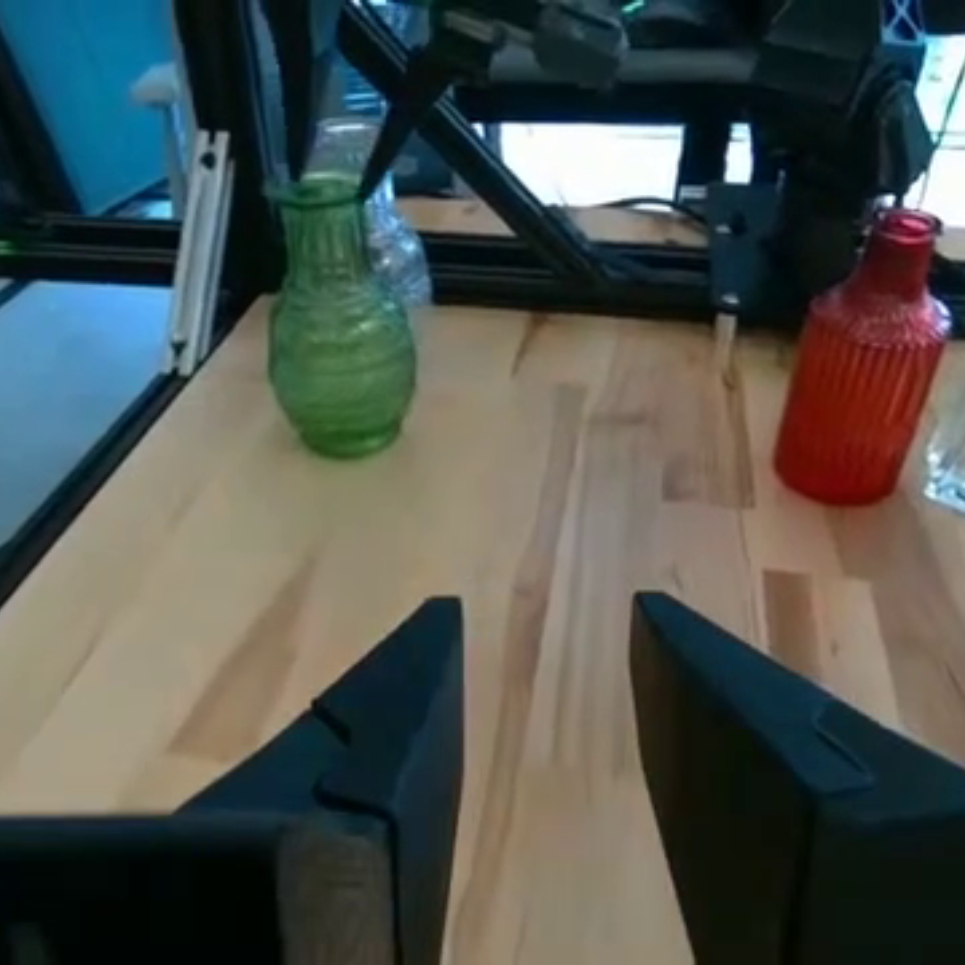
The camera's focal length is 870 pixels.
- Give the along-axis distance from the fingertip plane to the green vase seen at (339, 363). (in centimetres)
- 30.7 centimetres ahead.
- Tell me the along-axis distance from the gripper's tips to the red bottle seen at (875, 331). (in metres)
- Roughly 0.268 metres ahead of the tips.
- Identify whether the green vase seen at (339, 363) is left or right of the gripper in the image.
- Left for the green vase seen at (339, 363).
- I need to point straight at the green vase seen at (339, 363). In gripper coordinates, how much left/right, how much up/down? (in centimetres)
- It's 7.1 centimetres left and 3.5 centimetres down.
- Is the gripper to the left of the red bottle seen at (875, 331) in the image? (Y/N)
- Y
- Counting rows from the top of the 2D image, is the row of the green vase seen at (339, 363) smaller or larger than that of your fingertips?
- The row number is smaller for the green vase seen at (339, 363).
